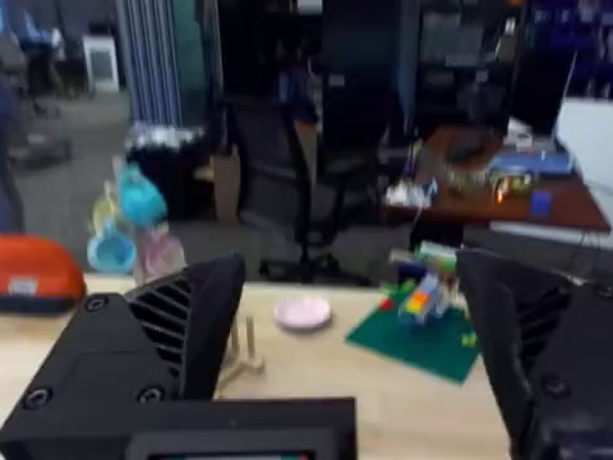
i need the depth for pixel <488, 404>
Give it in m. That's 0.493m.
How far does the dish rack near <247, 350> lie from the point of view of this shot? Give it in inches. Close to 23.5in.
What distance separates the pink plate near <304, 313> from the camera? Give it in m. The camera is 0.661m from the pink plate near <304, 313>.
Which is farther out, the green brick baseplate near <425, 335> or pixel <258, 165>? Pixel <258, 165> is farther.
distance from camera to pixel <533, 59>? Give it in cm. It's 212.6cm away.
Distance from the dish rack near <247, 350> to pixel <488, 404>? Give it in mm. Approximately 292mm.
